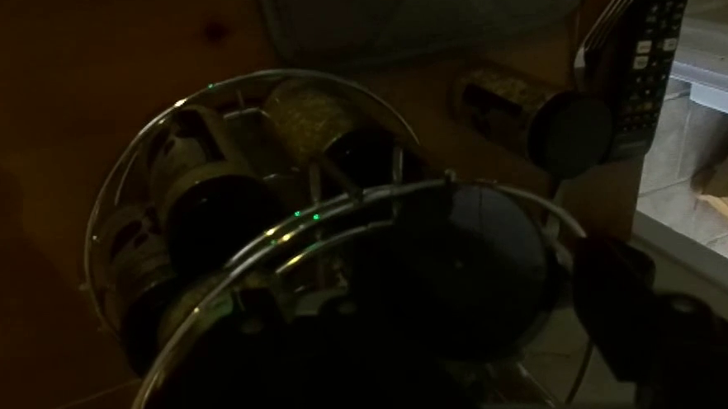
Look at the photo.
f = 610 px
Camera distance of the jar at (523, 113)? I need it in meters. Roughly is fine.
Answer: roughly 0.31 meters
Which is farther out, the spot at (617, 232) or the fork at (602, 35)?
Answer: the spot at (617, 232)
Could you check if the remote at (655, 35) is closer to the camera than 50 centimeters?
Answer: yes
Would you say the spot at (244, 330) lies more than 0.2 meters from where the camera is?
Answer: no
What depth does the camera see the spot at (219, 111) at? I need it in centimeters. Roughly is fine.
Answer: roughly 29 centimeters
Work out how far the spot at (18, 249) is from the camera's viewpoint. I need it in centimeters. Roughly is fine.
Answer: roughly 30 centimeters
